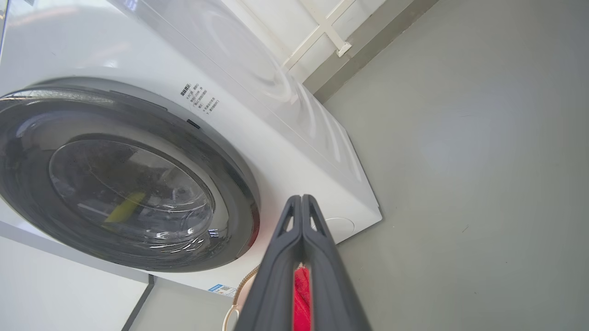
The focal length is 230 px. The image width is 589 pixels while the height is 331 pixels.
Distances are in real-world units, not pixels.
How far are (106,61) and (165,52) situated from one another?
8.0 centimetres

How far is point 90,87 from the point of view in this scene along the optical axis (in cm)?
26.3

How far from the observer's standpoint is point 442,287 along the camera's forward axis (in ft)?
1.205

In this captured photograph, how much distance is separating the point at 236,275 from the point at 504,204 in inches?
24.90

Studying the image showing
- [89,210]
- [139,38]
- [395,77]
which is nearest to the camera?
[139,38]

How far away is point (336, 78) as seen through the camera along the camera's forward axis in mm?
1013

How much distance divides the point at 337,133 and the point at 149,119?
18.99 inches

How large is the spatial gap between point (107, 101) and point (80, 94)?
3.3 cm

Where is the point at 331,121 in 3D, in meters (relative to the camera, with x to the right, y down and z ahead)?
(0.116, -0.132, 0.689)

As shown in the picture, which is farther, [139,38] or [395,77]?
[395,77]

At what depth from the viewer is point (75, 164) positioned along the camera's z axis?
391 millimetres

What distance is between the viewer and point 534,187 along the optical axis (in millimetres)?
344

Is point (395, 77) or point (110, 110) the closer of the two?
point (110, 110)

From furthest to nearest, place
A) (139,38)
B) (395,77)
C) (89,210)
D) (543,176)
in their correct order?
(395,77), (89,210), (543,176), (139,38)

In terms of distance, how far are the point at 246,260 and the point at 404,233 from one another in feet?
1.273

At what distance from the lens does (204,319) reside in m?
0.816

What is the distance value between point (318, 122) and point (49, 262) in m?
1.620

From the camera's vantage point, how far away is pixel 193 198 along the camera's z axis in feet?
1.581

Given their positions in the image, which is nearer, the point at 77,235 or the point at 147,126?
the point at 147,126

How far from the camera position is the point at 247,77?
38.5cm

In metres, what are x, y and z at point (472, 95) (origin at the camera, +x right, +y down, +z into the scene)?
(0.434, -0.167, 0.528)

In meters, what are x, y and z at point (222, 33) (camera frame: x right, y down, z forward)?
(-0.137, -0.251, 0.421)

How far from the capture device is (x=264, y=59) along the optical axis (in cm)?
52.3
